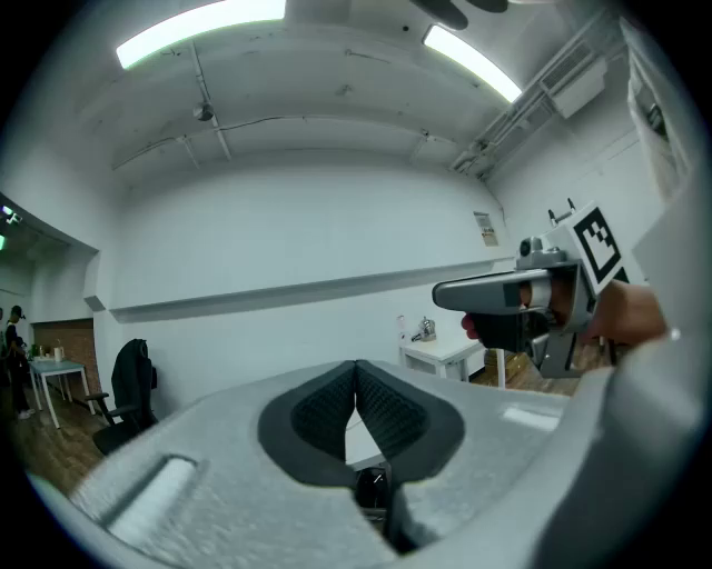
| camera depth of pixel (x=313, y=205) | 1.54 meters. |
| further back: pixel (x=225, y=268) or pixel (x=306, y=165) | Pixel (x=306, y=165). |
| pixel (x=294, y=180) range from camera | 1.55 meters. |
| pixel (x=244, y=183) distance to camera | 1.43 meters. |
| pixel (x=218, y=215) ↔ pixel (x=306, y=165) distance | 1.08 meters. |
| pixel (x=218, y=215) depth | 1.31 meters. |
